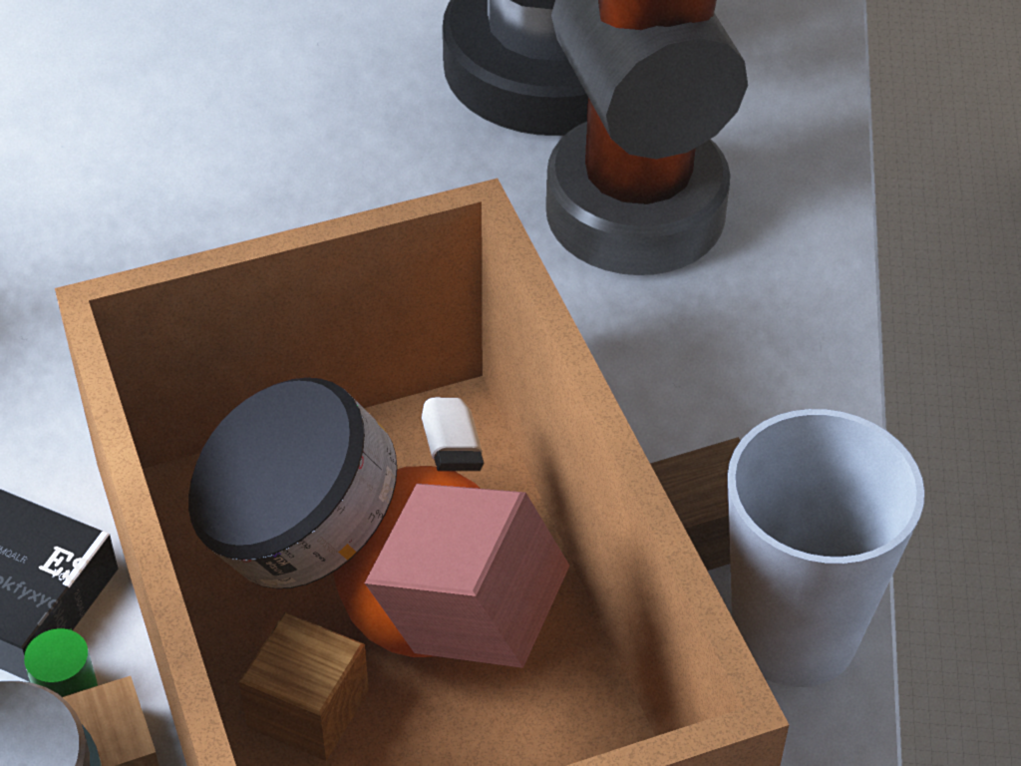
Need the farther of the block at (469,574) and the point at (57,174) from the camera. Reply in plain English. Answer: Between the block at (469,574) and the point at (57,174), the one lying at greater depth is the point at (57,174).
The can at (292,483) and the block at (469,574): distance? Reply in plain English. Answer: The block at (469,574) lies at a distance from the can at (292,483) of about 10.1 cm.
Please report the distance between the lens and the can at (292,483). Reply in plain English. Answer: The can at (292,483) appears at a camera distance of 79.2 cm.
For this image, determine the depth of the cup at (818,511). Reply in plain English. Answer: The camera is separated from the cup at (818,511) by 84.9 cm.
